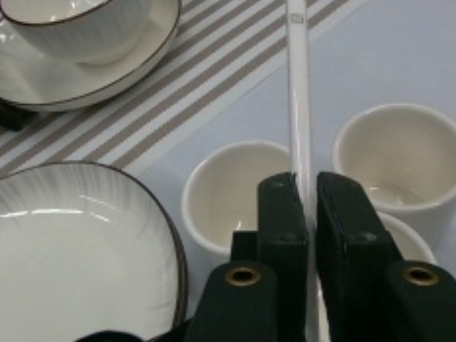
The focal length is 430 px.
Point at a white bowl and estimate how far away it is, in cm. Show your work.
Pixel: (83, 32)
Edges: (0, 6), (149, 6)
Apparent span = 149 - 0 = 149 px
Physical span ≈ 11.3 cm
Depth = focal length * physical span / apparent span = 430 * 11.3 / 149 = 32.6 cm
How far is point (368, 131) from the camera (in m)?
0.218
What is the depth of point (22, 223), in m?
0.271
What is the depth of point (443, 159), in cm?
21.0
